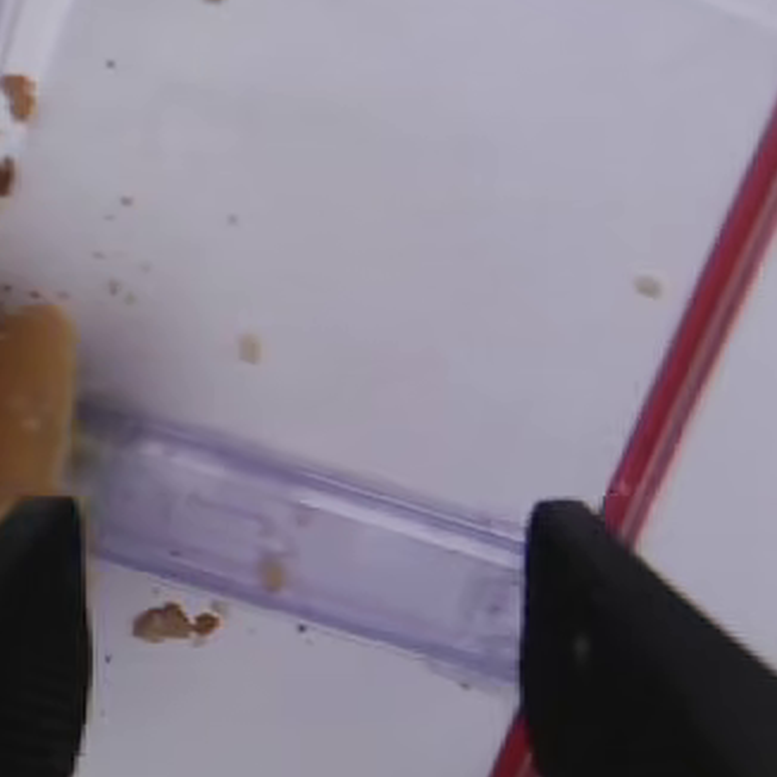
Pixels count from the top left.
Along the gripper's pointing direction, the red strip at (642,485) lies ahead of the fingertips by 0.121 m.
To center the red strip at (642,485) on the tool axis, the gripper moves 0.074 m right and 0.064 m down.
